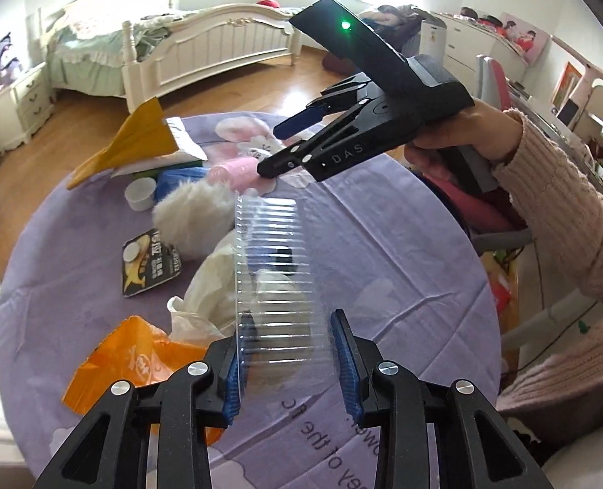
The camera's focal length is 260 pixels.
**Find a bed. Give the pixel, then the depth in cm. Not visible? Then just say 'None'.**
column 204, row 57, 132.5 cm

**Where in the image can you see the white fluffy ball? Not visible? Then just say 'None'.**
column 191, row 217

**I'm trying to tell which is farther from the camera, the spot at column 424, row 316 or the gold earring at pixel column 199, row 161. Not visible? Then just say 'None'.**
None

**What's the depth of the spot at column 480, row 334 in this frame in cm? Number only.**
21.2

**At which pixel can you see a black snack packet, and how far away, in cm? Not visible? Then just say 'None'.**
column 149, row 264, 19.2 cm

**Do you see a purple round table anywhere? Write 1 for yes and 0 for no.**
1

